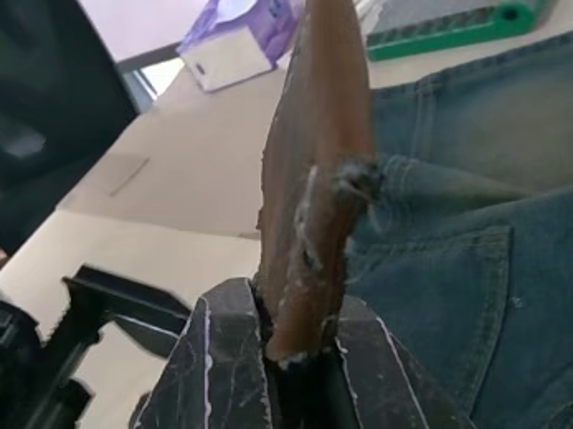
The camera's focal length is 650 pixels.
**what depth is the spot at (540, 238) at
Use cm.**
31.0 centimetres.

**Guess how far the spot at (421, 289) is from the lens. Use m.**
0.334 metres.

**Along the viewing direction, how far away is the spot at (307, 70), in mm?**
75 millimetres.

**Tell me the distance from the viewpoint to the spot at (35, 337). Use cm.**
19.4 centimetres.

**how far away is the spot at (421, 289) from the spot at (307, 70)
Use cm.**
27.3 centimetres.

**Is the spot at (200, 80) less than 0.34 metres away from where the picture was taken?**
No.

